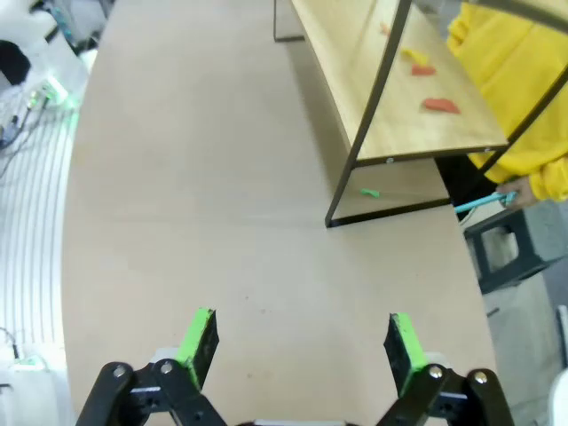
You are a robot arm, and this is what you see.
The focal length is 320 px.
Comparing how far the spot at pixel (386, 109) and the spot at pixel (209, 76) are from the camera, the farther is the spot at pixel (209, 76).
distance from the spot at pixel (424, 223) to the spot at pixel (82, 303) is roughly 503 mm
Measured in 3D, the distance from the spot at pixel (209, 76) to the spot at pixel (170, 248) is 327 mm.
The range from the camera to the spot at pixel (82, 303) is 420 mm.
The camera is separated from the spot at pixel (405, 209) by 401 mm.
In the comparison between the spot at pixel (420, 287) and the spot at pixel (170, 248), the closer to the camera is the spot at pixel (420, 287).
